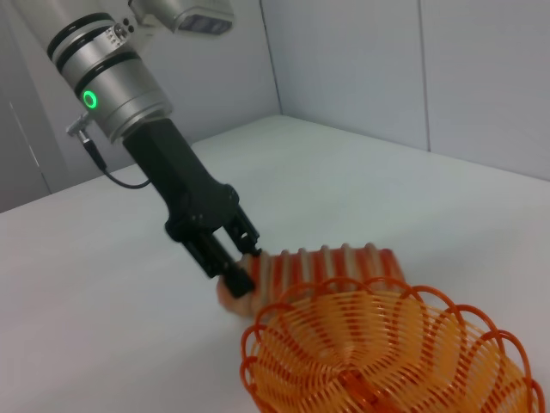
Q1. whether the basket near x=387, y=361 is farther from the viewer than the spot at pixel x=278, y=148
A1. no

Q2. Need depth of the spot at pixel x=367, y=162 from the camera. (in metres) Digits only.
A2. 0.691

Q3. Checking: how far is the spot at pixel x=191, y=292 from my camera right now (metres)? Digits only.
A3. 0.488

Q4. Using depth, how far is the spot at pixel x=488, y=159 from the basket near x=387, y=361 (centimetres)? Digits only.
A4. 33.2

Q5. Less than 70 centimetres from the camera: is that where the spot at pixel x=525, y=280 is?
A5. yes

